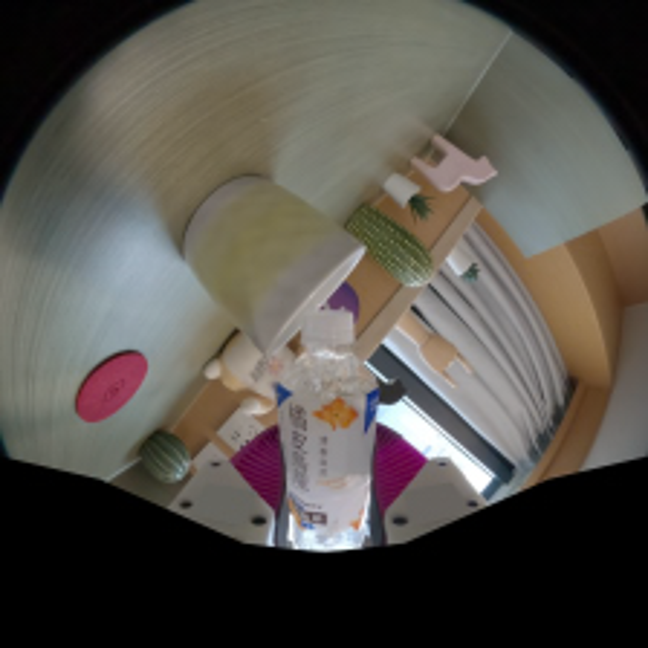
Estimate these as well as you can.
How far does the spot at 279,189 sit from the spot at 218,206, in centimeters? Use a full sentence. The distance separating the spot at 218,206 and the spot at 279,189 is roughly 3.7 centimeters.
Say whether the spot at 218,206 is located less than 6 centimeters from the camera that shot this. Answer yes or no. No
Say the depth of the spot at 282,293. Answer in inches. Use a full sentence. From where the picture was taken, the spot at 282,293 is about 4.4 inches away.
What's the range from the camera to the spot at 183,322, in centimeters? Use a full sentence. Looking through the camera, the spot at 183,322 is about 20.4 centimeters away.
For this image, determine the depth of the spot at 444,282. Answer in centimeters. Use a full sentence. The spot at 444,282 is at a depth of 78.7 centimeters.
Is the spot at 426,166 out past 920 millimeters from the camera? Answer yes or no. No
